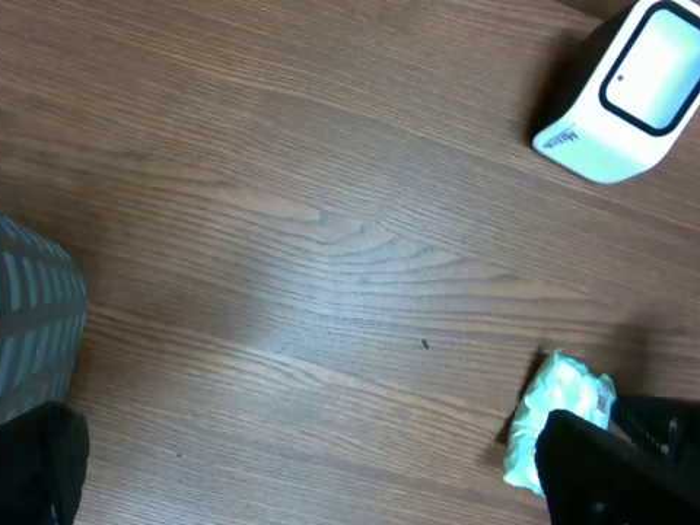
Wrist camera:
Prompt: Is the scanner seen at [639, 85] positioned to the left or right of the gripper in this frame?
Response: Right.

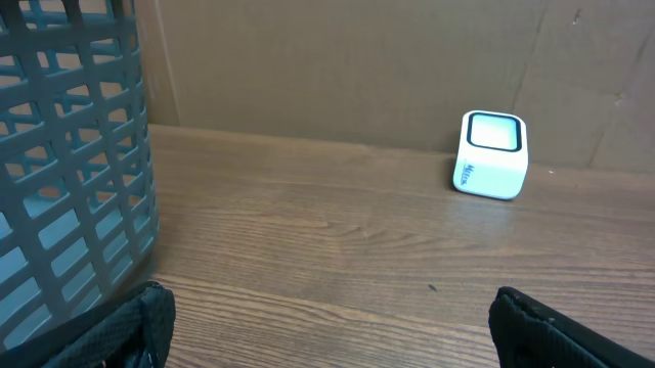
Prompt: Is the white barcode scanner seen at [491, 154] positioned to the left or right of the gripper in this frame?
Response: Right.

